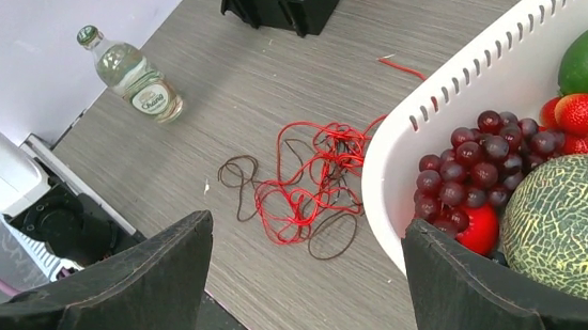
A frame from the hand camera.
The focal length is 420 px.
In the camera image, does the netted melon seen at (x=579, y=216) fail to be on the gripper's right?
No.
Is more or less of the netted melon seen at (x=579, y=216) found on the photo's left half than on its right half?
Less.
